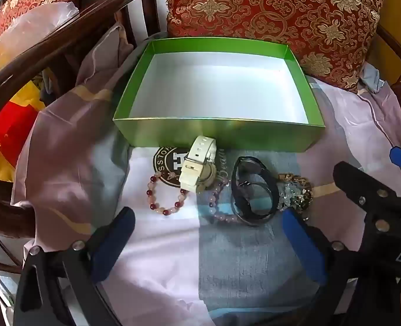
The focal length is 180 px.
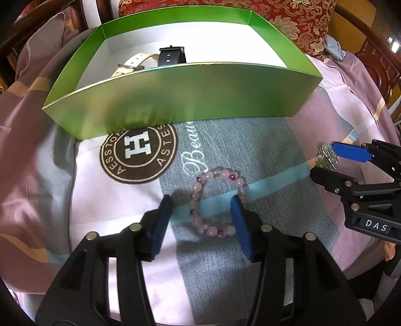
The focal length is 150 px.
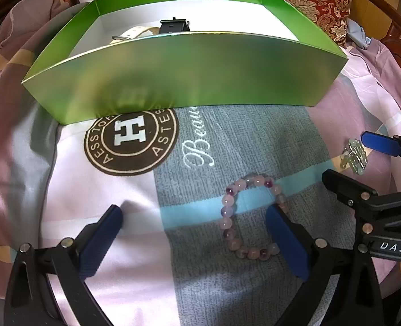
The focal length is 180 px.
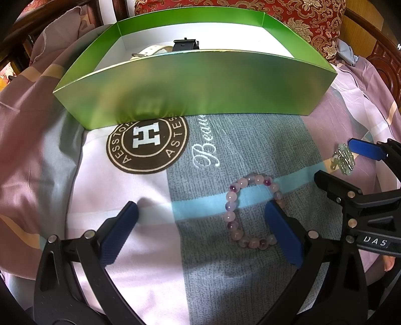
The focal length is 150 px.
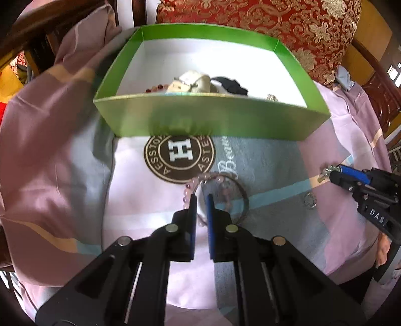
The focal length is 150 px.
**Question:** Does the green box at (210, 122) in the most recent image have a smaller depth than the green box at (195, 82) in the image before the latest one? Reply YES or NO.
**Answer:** NO

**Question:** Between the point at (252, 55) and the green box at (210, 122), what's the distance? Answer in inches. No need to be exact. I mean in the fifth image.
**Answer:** 9

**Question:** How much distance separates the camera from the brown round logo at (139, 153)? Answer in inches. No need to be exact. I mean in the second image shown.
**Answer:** 6

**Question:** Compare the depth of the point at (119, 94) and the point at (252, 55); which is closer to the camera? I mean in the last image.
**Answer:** point at (119, 94)

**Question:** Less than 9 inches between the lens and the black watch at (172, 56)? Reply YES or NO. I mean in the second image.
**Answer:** YES

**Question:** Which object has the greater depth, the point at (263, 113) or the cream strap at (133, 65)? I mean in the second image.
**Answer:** point at (263, 113)

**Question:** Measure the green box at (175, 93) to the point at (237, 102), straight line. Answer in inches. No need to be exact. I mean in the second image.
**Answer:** 2

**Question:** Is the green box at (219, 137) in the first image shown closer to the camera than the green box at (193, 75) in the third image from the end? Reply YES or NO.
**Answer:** NO

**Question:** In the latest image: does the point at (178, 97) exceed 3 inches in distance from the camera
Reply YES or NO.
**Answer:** YES

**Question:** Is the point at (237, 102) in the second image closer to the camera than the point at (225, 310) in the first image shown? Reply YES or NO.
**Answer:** YES

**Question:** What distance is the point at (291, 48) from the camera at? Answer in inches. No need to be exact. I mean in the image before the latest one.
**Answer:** 6

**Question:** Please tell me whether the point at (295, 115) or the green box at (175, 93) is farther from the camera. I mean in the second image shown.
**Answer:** point at (295, 115)

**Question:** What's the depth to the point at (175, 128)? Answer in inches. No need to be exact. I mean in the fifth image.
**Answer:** 7

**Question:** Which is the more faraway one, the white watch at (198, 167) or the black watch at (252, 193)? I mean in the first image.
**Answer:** black watch

